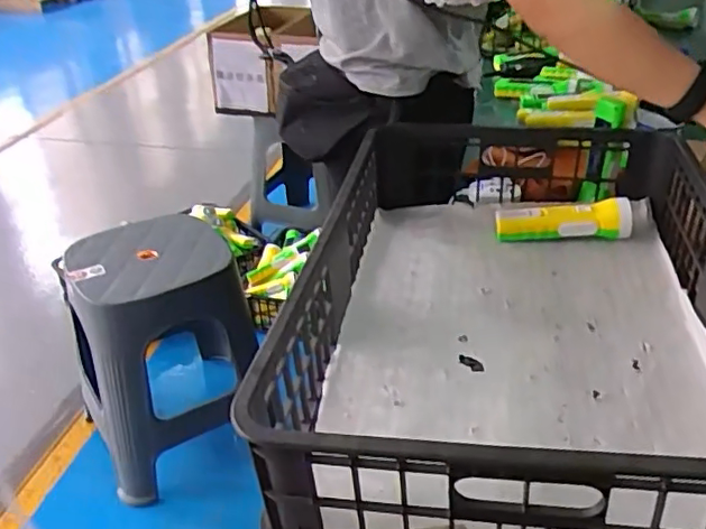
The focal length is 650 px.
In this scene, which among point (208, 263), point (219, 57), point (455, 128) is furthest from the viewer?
point (219, 57)

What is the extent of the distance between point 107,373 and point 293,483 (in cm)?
103.6

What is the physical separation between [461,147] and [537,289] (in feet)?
0.811

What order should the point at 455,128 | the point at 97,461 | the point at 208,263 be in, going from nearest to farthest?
1. the point at 455,128
2. the point at 208,263
3. the point at 97,461

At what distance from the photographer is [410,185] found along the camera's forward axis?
93.7 centimetres

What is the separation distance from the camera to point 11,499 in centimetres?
146.1

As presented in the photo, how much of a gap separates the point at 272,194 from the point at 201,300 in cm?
120.7

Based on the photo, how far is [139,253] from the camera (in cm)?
140.1

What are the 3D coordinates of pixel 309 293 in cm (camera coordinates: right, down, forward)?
(-3.9, 2.5, 58.0)

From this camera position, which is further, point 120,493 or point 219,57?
point 219,57

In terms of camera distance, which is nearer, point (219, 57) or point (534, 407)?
point (534, 407)

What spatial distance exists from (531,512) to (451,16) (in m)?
0.632

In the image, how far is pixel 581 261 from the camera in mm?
830

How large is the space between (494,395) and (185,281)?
0.865 m

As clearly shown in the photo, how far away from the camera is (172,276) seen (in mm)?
1345

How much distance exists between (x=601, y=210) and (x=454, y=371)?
0.323m

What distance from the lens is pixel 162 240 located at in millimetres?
1467

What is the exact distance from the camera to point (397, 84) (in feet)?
3.024

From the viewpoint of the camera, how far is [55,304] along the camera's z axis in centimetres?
239.2

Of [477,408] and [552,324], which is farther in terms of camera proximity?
[552,324]

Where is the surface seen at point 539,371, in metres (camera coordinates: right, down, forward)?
(0.187, 0.107, 0.652)

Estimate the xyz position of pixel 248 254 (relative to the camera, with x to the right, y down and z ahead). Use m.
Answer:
(-0.351, -0.032, 2.188)

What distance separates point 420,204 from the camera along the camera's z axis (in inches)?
37.76
